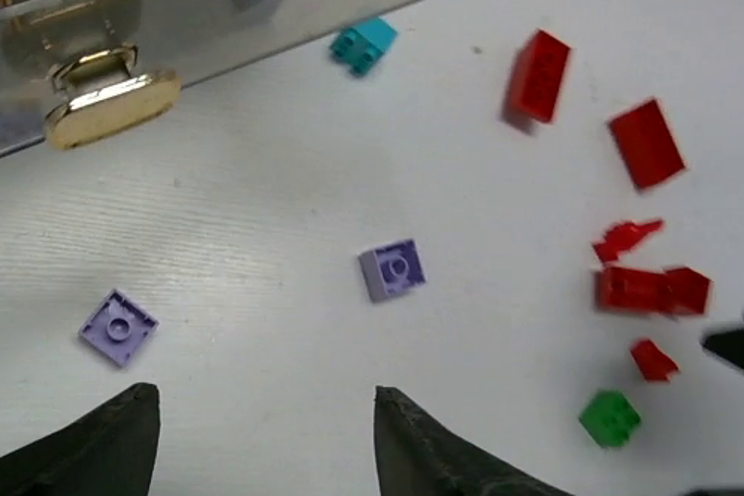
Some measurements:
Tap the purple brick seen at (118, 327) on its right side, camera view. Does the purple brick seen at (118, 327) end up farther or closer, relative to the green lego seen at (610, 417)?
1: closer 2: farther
2
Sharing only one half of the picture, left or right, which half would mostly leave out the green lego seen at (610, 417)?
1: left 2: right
1
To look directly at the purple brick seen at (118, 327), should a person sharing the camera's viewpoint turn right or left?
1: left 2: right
1
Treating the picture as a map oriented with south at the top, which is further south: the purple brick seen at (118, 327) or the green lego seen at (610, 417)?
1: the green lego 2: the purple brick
2
